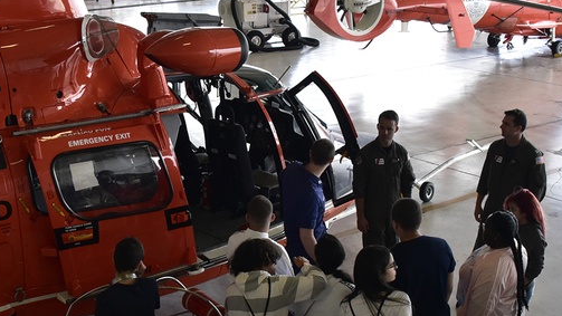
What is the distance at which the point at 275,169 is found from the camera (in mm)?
7587

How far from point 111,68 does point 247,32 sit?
12.4 meters

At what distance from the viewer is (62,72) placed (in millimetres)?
5425

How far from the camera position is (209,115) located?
8251 millimetres

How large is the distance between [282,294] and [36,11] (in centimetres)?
271

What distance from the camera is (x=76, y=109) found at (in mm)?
5531

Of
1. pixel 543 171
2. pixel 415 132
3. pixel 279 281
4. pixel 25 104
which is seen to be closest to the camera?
pixel 279 281

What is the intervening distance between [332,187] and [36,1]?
10.3 feet

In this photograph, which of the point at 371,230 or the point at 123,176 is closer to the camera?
the point at 123,176

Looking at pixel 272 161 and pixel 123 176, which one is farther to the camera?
pixel 272 161

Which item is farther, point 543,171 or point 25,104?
point 543,171

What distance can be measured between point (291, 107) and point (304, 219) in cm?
198

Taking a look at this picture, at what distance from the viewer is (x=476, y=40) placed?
2032 centimetres

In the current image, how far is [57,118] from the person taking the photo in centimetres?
543

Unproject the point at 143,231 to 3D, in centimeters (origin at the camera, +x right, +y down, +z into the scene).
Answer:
(-95, 51, 566)

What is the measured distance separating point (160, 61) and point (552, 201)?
5511 millimetres

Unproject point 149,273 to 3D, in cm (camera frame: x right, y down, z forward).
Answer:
(-93, 81, 575)

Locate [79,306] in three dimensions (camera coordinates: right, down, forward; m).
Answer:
(-1.37, 1.01, 5.54)

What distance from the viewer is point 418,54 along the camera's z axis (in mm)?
18756

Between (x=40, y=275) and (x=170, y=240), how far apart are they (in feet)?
3.01

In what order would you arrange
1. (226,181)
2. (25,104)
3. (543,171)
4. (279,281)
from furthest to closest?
(226,181) → (543,171) → (25,104) → (279,281)

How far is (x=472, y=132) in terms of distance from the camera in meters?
12.1

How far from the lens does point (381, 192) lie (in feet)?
21.5
